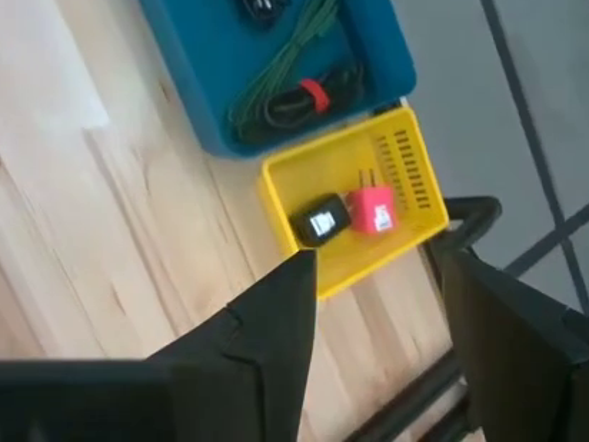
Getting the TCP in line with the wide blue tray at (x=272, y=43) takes 71 mm to the left and 32 mm up.
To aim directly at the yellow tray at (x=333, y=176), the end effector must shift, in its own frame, down.
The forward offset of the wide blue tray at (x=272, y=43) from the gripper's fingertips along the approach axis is 327 mm.
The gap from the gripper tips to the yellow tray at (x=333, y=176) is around 317 mm.
